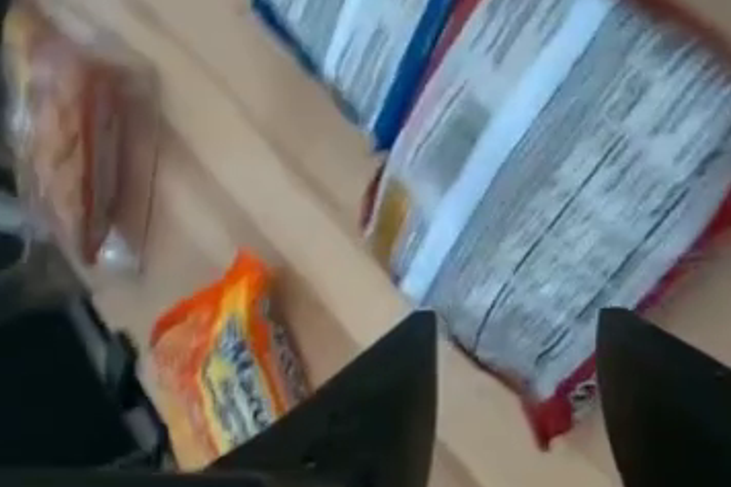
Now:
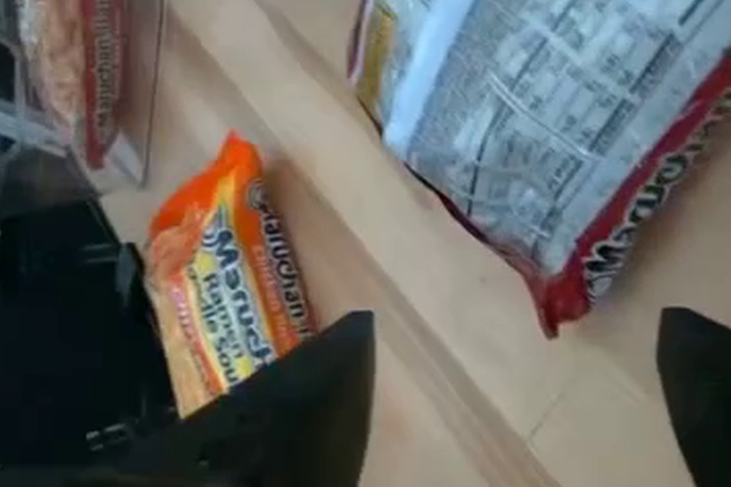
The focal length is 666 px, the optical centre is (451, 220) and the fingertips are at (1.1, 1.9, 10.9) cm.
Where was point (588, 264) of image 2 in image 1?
[573, 396]
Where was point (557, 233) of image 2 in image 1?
[546, 370]
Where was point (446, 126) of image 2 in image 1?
[458, 289]
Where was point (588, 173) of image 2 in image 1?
[575, 335]
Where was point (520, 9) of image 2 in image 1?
[520, 211]
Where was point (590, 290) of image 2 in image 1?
[573, 414]
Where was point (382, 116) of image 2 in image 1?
[399, 269]
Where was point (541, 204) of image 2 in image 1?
[533, 349]
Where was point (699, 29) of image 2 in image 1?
[655, 247]
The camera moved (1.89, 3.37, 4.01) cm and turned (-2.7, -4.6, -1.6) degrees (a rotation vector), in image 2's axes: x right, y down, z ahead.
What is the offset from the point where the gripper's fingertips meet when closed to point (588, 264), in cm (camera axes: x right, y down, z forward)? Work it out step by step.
Same point in image 1: (573, 396)
Lens distortion: small
Corrected for the turn = (573, 396) rotated by (2.7, 4.6, 1.6) degrees = (623, 370)
Parallax in y = 370 - 264 = 106 px
Pixels from centre = 370 - 220 = 150 px
Depth = (focal length × move down - pixels from centre × move ahead) / parallax = (666 × 3.37 - 150 × 4.01) / 106 = (2244.42 - 601.5) / 106 = 1642.92 / 106 = 15.5 cm
Right of the camera = (x - centre x) × depth / focal length = (588 - 451) × 15.5 / 666 = 3.2 cm
Down from the camera = (y - centre y) × depth / focal length = (264 - 220) × 15.5 / 666 = 1.0 cm
Offset = (right, down, depth) - fingertips = (3.2, 1.0, 15.5) - (1.1, 1.9, 10.9) = (2.1, -0.9, 4.6) cm
Between the fingers? no
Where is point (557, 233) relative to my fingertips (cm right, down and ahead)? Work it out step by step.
Same point in image 1: (546, 370)
Lens distortion: small
Corrected for the turn = (546, 370) rotated by (2.7, 4.6, 1.6) degrees = (596, 343)
Parallax in y = 343 - 233 = 110 px
Pixels from centre = 343 - 220 = 123 px
Depth = (focal length × move down - pixels from centre × move ahead) / parallax = (666 × 3.37 - 123 × 4.01) / 110 = (2244.42 - 493.23) / 110 = 1751.19 / 110 = 15.9 cm
Right of the camera = (x - centre x) × depth / focal length = (557 - 451) × 15.9 / 666 = 2.5 cm
Down from the camera = (y - centre y) × depth / focal length = (233 - 220) × 15.9 / 666 = 0.3 cm
Offset = (right, down, depth) - fingertips = (2.5, 0.3, 15.9) - (1.1, 1.9, 10.9) = (1.4, -1.6, 5.0) cm
Between the fingers? no
